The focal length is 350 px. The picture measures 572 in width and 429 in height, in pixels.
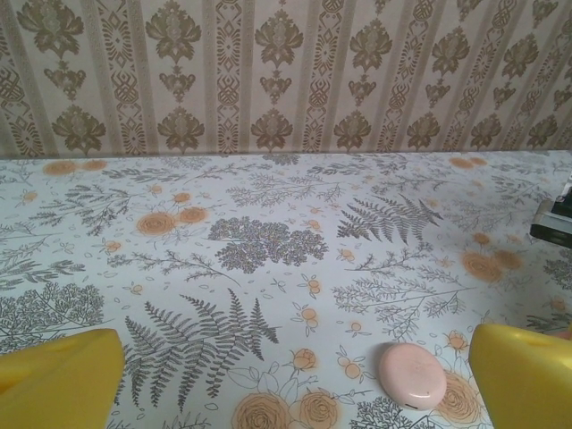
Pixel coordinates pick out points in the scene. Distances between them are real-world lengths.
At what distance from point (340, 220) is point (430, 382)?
0.710ft

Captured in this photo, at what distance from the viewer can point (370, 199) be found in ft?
1.558

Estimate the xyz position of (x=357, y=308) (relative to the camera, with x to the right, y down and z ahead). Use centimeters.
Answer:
(6.3, 8.8, 32.5)

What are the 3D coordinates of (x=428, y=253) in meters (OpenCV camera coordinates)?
(0.160, 0.044, 0.399)

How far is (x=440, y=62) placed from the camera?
0.565 meters

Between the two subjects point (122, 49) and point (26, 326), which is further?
point (122, 49)

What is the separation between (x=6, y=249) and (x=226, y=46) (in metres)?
0.357

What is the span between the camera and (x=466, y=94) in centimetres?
61.2

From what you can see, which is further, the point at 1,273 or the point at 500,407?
the point at 1,273

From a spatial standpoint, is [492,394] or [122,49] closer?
[492,394]

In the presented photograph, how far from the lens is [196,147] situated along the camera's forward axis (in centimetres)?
55.7

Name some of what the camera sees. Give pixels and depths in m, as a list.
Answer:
- disc (413, 376): 0.254 m

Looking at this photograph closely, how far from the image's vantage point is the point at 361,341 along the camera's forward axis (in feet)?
0.974

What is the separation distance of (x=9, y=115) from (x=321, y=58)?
1.455 feet

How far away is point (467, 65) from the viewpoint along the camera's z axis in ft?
1.902

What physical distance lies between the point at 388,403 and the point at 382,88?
475 mm

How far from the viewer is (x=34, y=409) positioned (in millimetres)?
64

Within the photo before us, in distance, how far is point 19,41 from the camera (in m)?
0.424
